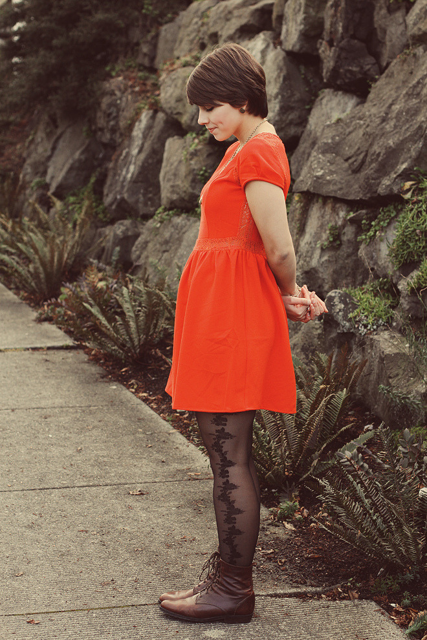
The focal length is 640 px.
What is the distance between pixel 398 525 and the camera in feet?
7.75

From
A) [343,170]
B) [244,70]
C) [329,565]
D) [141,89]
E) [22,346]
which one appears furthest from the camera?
[141,89]

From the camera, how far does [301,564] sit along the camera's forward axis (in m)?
2.60

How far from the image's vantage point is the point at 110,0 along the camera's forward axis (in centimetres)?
888

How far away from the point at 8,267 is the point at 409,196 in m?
5.59

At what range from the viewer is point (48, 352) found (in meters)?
5.41

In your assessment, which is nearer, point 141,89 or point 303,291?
point 303,291

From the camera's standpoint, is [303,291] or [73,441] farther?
[73,441]

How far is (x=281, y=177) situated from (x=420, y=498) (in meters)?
1.32

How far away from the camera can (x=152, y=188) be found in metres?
7.68

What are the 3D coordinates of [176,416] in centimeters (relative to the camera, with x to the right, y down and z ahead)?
(-25, 65, 434)

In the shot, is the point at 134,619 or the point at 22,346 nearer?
the point at 134,619

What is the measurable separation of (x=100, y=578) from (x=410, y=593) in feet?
3.79

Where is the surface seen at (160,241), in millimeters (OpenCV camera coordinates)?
(-576, -849, 6910)

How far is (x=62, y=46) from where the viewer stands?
882 centimetres

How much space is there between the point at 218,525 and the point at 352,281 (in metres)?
2.53

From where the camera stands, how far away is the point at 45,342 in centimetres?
566

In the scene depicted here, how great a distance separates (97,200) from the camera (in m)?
8.84

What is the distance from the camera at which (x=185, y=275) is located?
230 cm

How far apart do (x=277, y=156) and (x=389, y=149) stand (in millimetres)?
2315

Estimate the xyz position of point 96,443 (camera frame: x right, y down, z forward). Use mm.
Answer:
(-679, 716, 3699)

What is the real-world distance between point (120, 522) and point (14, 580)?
58cm

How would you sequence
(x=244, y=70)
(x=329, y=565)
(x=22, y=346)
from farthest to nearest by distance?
(x=22, y=346)
(x=329, y=565)
(x=244, y=70)
